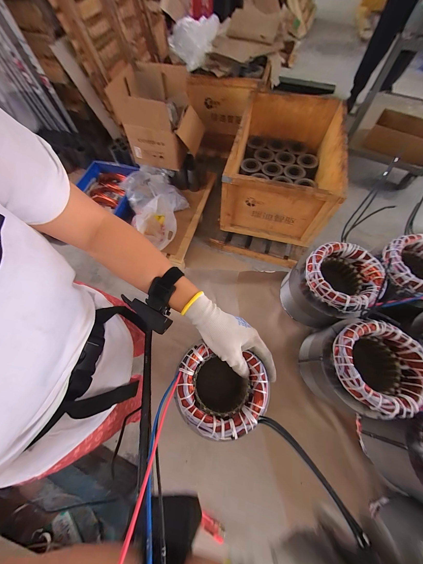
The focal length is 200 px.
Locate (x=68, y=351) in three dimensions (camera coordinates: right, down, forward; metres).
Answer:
(-0.175, 0.086, 0.241)

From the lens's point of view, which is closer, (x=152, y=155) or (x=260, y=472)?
(x=260, y=472)

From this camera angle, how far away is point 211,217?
1.785 metres

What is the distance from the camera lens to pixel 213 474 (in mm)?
385

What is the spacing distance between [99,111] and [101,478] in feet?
8.739

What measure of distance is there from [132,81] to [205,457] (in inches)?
79.95

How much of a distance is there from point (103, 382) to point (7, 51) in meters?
2.408

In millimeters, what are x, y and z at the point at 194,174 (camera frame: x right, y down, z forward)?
(-134, -849, 1598)

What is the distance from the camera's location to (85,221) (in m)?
0.280

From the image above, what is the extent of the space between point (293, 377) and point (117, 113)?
1781 millimetres

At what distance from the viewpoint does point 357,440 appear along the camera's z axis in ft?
1.327

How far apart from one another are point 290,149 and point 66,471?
2.306 m

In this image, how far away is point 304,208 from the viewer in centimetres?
111.9

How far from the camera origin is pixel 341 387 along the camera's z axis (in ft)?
1.087

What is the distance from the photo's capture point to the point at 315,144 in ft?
5.572

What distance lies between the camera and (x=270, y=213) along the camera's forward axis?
1224mm

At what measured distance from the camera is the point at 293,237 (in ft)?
4.358

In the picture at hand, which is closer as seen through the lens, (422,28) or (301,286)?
(301,286)

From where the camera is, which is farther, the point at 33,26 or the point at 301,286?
the point at 33,26

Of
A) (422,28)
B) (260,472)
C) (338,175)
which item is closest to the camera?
(260,472)

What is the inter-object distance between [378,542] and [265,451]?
28.2cm

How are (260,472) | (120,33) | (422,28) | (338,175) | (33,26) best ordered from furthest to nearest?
1. (120,33)
2. (33,26)
3. (422,28)
4. (338,175)
5. (260,472)

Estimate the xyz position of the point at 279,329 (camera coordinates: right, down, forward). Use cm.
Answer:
(17.2, 12.1, 50.6)
